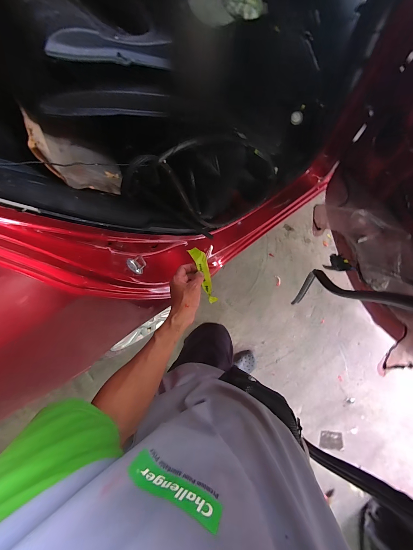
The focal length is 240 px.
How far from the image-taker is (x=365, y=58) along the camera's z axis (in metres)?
0.671

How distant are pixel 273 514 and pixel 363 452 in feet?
4.533

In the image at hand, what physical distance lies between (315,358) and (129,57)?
142.2 cm

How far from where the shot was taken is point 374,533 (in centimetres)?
109.7

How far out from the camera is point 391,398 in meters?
1.236

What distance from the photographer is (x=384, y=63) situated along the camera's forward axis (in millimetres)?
625

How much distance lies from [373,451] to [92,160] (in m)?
1.796

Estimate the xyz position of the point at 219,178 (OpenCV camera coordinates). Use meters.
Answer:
(0.047, -0.360, 0.892)

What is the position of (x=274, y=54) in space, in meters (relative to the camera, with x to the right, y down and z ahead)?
(0.268, -0.876, 0.946)

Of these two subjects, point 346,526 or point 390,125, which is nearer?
point 390,125

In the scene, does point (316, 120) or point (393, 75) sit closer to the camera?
point (393, 75)

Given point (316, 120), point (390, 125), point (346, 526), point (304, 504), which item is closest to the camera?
point (304, 504)

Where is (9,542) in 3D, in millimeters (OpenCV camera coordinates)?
(-119, 162, 144)

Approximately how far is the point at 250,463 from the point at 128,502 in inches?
6.18

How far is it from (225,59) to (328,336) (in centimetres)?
141.3

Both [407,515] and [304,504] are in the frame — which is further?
[407,515]

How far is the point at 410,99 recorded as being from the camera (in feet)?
1.837

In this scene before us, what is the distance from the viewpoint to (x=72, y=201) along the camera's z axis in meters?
0.466

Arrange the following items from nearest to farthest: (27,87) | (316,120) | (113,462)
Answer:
(113,462)
(27,87)
(316,120)

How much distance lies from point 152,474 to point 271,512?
13.0 centimetres

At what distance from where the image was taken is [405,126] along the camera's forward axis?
577 mm

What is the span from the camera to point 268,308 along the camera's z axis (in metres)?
1.347

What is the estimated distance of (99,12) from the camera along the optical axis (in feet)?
2.926
